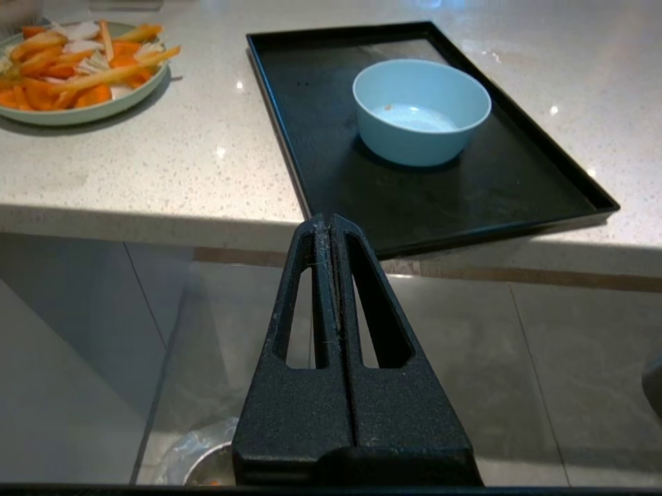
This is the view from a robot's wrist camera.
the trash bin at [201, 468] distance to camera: 72.3 centimeters
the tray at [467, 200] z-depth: 39.0 centimeters
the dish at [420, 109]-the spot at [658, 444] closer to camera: the dish at [420, 109]
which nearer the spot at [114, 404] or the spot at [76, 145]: the spot at [76, 145]
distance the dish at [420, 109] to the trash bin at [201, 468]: 64.7 centimeters
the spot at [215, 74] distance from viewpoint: 50.4 centimeters
